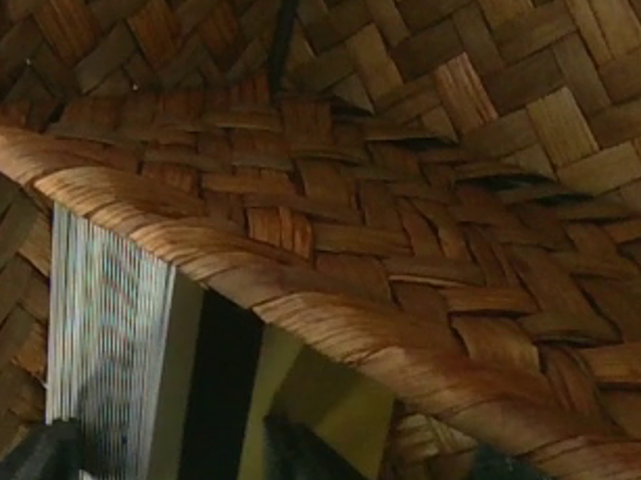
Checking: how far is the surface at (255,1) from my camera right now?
162 mm.
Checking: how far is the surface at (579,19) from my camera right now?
147 mm.
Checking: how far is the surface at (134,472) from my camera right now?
133 mm.
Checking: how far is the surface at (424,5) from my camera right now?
160 mm.
